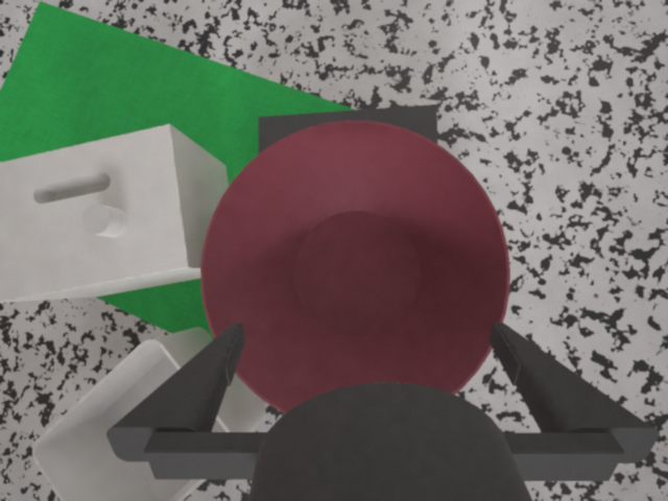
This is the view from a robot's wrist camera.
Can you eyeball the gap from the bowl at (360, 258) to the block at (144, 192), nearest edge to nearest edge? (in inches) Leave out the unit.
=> 0.2
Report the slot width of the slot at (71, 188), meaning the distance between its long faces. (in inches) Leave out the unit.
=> 0.4
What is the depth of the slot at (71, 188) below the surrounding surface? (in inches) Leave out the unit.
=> 0.6
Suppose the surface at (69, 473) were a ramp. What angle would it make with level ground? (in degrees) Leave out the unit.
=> 90
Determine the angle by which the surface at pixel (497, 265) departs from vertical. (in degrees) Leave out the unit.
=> 12
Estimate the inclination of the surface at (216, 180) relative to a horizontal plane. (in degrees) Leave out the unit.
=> 90
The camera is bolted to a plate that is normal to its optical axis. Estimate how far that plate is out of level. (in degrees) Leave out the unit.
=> 8
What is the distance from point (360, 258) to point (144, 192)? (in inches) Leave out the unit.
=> 5.7
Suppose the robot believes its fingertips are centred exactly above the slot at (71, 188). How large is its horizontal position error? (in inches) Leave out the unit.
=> 7.5
